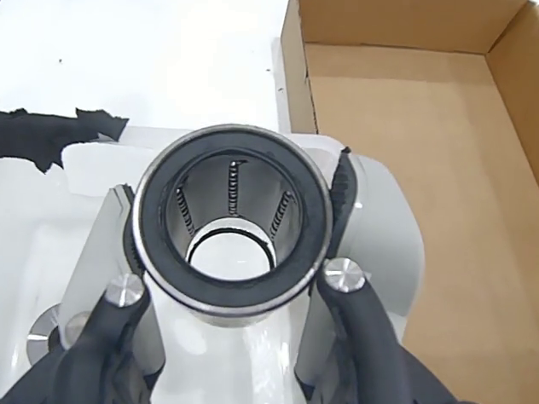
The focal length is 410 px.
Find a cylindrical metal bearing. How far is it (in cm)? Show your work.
Pixel: (188, 176)
Edge pixels: (132, 222), (331, 222)
Size in pixels = 331 - 132 = 199 px
Real size ≈ 5.1 cm
Depth = focal length * real size / size in pixels = 410 * 5.1 / 199 = 10.5 cm
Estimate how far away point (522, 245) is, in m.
0.299
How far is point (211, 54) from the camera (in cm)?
36.2
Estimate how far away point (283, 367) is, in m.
0.247
